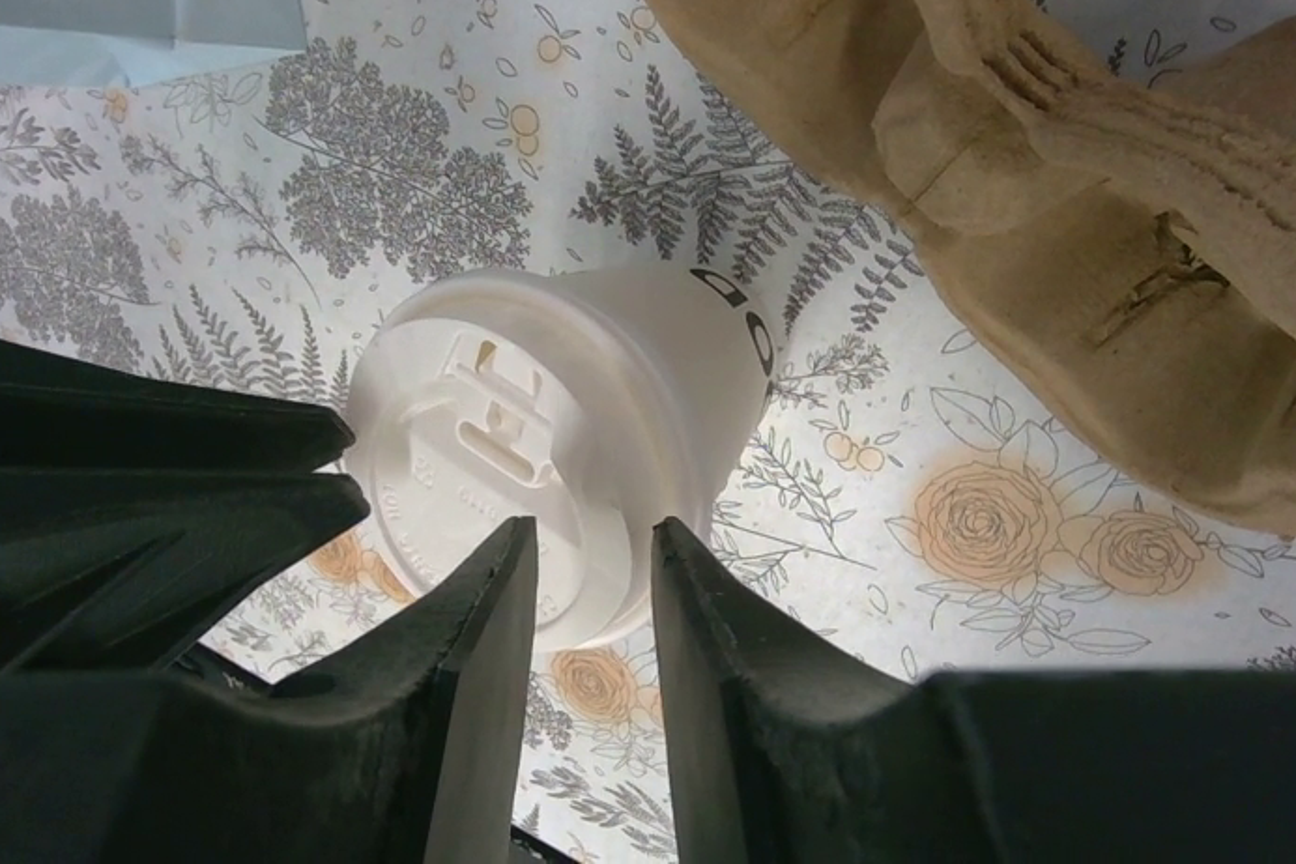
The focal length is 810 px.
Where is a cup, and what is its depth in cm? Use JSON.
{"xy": [558, 395], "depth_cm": 15.1}
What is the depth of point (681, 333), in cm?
19.0
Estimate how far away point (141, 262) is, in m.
0.393
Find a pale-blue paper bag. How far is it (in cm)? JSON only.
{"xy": [90, 27], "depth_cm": 23.5}
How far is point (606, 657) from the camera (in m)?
0.333
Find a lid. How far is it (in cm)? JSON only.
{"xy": [475, 453], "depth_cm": 16.9}
